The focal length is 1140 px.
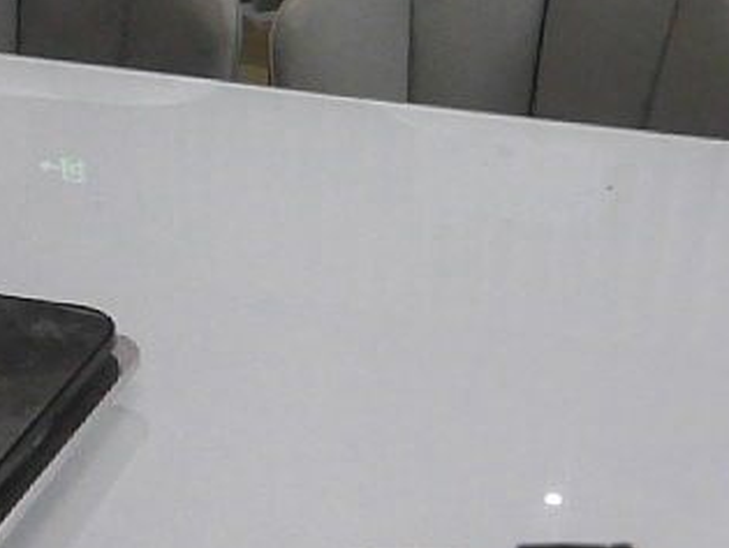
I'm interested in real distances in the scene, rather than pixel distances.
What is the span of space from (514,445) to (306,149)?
0.368 meters

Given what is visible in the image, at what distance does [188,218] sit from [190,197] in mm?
33

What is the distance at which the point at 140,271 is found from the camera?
597 millimetres

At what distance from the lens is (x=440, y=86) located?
114.6cm

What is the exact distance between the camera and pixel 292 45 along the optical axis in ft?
3.554

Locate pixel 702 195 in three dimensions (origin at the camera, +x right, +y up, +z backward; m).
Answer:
(0.226, 0.053, -0.750)

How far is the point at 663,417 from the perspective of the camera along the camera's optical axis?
1.615 ft

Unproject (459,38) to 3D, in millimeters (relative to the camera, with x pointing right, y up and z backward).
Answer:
(94, 233, -1136)

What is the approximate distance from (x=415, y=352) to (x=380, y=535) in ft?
0.455

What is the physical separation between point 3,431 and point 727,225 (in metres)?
0.478

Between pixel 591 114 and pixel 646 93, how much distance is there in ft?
0.197

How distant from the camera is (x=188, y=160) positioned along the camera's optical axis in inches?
29.42

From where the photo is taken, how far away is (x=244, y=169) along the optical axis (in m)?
0.741

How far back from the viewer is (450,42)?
3.730 feet

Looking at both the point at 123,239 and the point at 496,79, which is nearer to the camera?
the point at 123,239

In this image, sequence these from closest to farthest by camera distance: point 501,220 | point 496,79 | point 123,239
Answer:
point 123,239 → point 501,220 → point 496,79

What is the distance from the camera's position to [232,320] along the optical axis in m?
0.552

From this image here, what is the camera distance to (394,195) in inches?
28.32

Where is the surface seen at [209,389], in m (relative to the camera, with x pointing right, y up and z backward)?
(-0.066, -0.050, -0.494)

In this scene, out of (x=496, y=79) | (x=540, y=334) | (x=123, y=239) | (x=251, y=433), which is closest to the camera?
(x=251, y=433)

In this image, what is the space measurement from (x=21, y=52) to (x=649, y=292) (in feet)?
2.748

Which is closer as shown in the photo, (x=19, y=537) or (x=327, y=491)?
(x=19, y=537)

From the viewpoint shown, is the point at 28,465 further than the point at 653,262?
No
